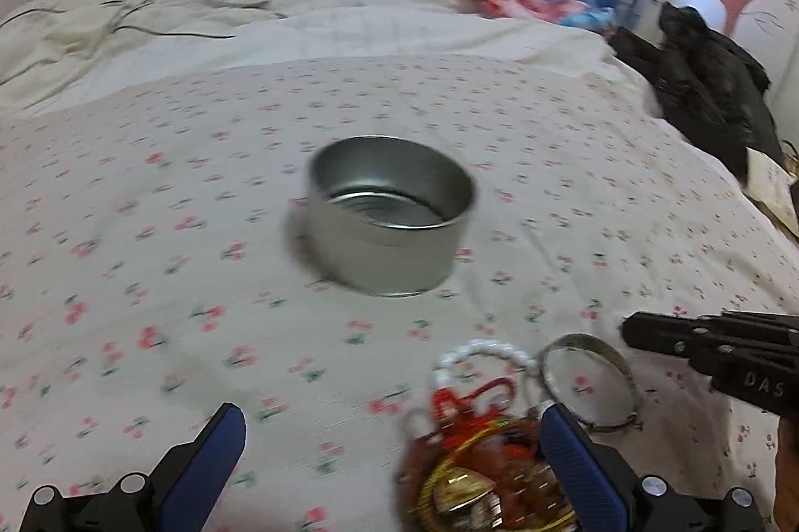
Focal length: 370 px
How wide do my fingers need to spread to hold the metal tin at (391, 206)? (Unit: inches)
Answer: Roughly 3.3in
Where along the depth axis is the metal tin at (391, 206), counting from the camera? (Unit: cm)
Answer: Roughly 24.4cm
